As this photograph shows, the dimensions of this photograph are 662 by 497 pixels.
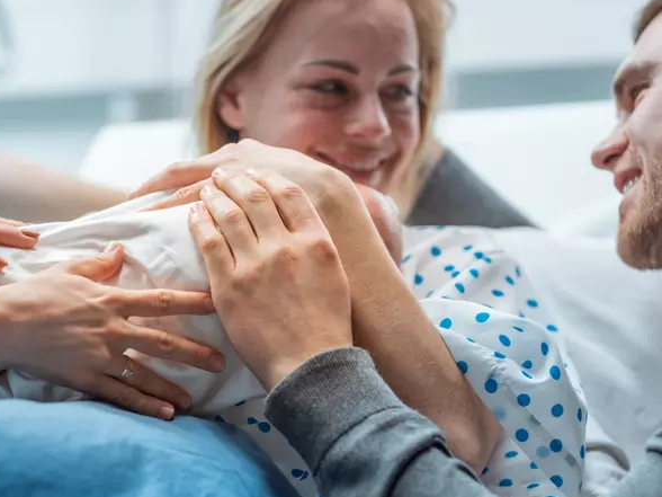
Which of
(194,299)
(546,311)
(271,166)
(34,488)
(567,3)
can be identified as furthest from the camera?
(567,3)

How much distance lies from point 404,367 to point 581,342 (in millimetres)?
601

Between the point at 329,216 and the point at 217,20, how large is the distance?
691 millimetres

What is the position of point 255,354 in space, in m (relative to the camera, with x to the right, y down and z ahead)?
(-0.07, 0.10, 0.86)

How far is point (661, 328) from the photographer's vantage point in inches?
58.9

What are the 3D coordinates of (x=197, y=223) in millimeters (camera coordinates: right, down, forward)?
(-137, -25, 938)

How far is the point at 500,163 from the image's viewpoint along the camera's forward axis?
6.71 feet

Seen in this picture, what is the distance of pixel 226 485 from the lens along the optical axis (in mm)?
787

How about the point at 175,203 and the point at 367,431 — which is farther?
the point at 175,203

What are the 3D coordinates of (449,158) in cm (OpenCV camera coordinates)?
(24, -18, 184)

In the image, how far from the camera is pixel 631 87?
1.19 m

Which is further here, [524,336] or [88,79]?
[88,79]

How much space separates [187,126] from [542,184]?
2.63ft

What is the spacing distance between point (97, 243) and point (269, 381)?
263mm

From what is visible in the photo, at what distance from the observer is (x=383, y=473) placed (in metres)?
0.74

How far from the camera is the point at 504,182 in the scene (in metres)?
2.03

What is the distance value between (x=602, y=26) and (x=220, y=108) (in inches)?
53.0

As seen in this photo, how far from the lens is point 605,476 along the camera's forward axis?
1.14 m

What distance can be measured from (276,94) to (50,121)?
169 cm

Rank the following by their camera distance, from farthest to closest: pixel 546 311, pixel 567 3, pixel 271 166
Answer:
pixel 567 3, pixel 546 311, pixel 271 166

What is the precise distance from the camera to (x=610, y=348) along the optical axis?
148 cm

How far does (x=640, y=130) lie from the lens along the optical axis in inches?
43.3

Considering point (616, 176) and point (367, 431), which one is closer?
point (367, 431)
